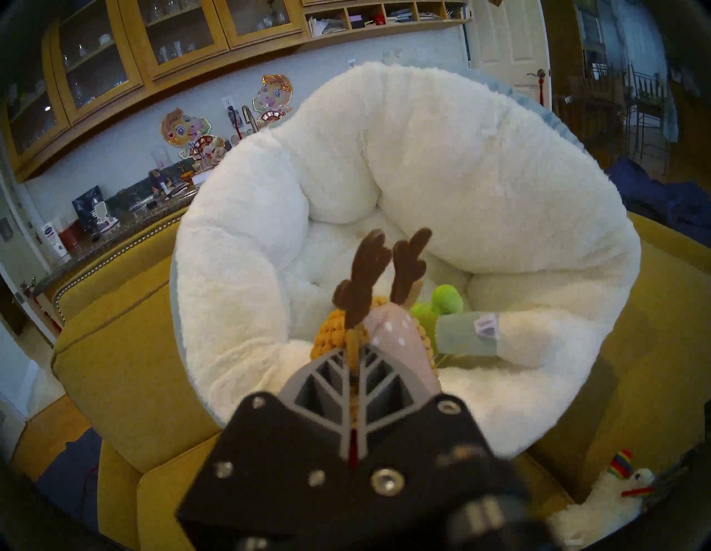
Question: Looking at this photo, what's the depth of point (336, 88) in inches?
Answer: 10.1 in

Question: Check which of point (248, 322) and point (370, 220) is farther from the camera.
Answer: point (370, 220)

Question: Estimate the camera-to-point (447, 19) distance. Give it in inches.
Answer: 61.5 in

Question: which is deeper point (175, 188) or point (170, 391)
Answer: point (175, 188)

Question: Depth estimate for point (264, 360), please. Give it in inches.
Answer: 8.7 in

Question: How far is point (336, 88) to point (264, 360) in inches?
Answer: 10.6 in

